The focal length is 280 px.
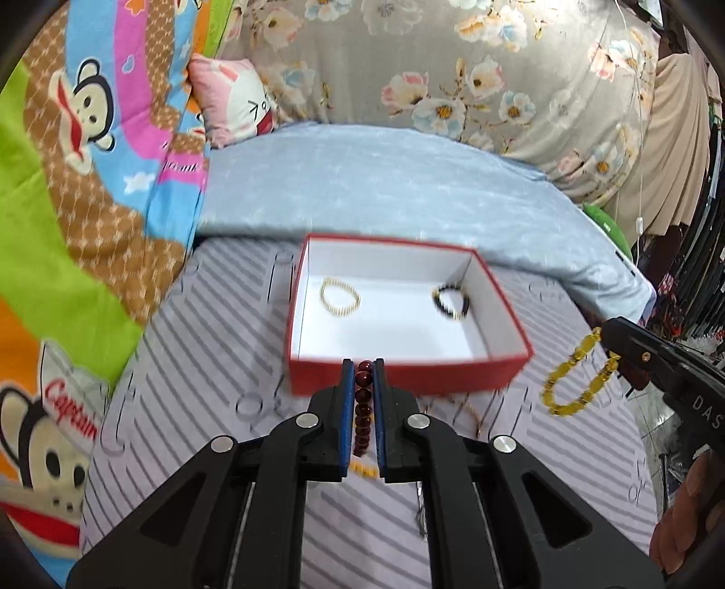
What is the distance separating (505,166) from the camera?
982mm

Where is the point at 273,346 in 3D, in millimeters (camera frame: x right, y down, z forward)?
(-95, 56, 282)

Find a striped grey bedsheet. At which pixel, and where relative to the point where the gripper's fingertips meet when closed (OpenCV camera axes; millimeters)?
[217,362], offset (-149, 36, 122)

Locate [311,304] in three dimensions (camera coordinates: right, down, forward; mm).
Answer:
(-62, 13, 333)

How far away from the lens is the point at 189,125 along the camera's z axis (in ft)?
1.785

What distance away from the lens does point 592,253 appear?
563 millimetres

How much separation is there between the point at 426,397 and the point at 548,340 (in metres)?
0.222

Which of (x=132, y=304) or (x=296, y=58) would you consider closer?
(x=132, y=304)

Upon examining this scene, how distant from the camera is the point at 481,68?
736mm

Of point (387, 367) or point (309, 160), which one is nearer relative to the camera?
point (387, 367)

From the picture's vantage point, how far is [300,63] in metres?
0.767

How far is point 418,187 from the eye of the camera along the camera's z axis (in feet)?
1.955

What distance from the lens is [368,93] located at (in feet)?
2.894

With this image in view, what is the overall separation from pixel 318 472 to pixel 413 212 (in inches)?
18.83

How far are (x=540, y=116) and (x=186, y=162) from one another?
1.286 metres

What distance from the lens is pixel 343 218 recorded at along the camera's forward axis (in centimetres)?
43.2

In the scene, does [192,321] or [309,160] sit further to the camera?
[309,160]

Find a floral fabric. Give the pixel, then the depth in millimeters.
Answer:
(453, 68), 759 millimeters

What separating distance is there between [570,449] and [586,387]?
0.346 feet
